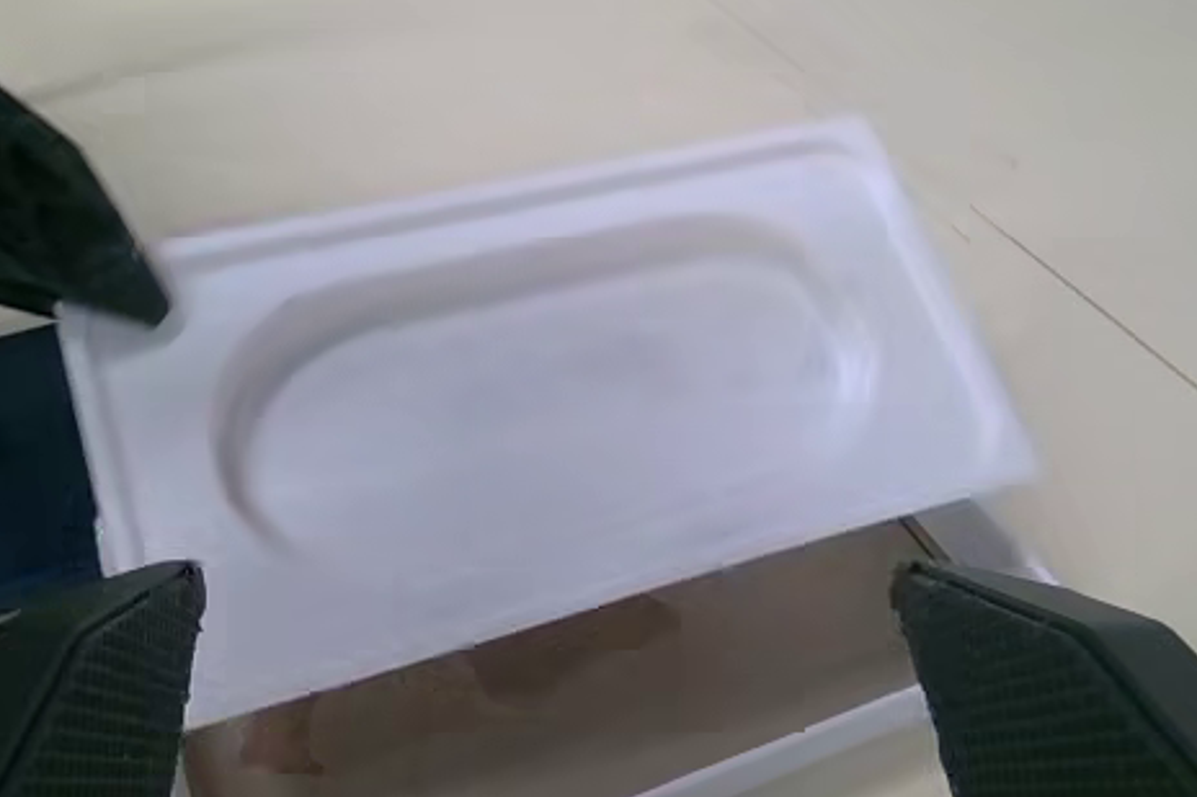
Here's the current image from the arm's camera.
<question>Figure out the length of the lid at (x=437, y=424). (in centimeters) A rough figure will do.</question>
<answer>Approx. 17 cm</answer>
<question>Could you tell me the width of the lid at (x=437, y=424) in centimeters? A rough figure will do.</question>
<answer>Approx. 8 cm</answer>
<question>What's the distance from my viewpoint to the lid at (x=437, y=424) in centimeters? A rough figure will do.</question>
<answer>Approx. 18 cm</answer>
